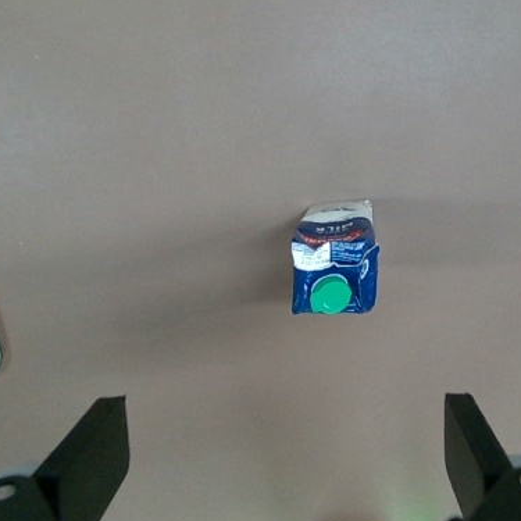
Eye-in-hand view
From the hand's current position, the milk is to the right.
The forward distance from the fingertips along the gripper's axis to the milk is 277 mm.
